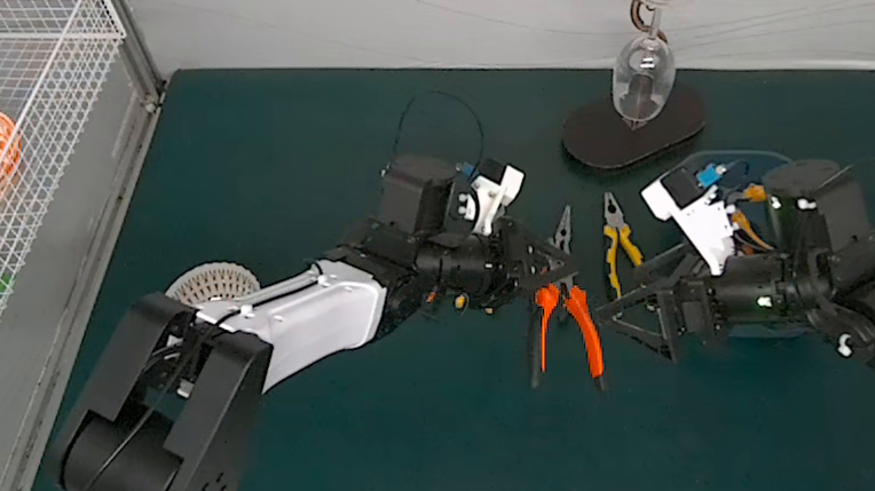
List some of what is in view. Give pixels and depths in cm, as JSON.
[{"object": "clear wine glass", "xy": [645, 73], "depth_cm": 98.0}, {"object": "black metal glass stand", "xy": [598, 140], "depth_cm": 115.2}]
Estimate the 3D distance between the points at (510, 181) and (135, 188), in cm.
56.0
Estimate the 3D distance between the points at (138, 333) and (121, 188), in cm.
74.7
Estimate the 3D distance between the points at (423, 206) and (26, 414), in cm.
58.7
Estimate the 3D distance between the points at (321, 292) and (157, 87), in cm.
77.6
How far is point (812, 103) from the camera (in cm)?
120.0
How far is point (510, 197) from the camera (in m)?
0.867
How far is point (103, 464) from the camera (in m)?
0.477
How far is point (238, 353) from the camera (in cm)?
49.3
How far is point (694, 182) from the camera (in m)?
0.688
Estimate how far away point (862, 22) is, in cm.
121.2
